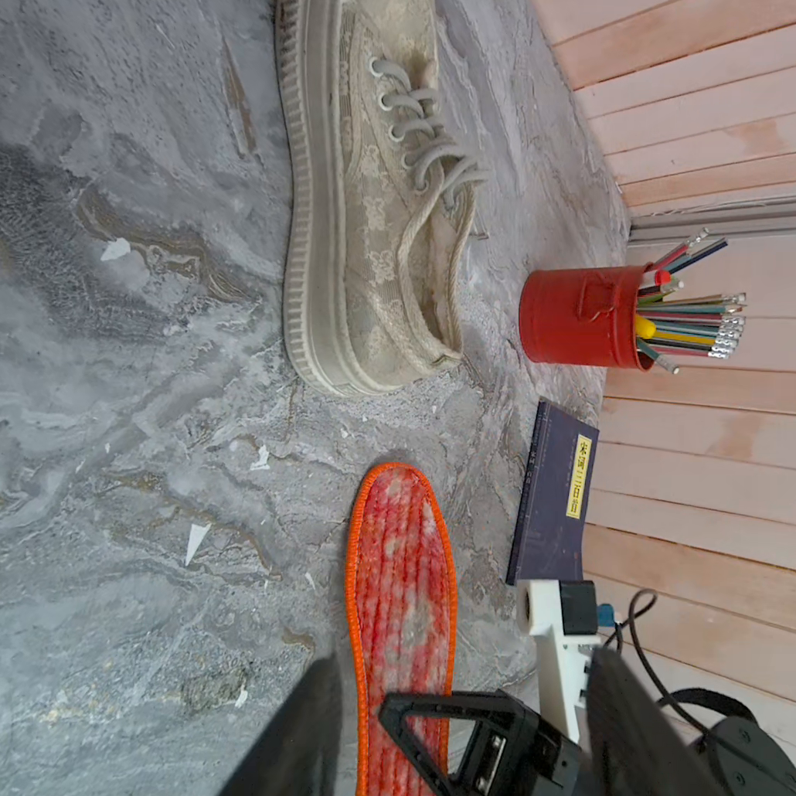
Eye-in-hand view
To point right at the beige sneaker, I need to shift 41 millimeters left and 56 millimeters up.
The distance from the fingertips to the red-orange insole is 287 millimeters.
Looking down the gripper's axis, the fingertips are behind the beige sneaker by 217 millimeters.
